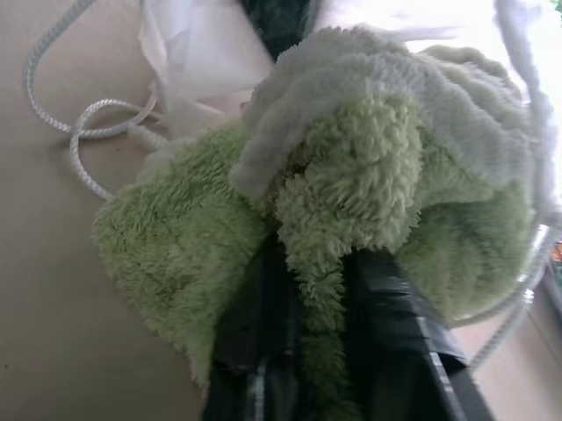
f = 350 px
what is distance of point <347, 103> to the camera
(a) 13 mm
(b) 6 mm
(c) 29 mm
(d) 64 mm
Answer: d
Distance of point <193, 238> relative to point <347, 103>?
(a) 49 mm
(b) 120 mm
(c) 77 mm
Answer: a
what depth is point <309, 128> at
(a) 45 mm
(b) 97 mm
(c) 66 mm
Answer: c
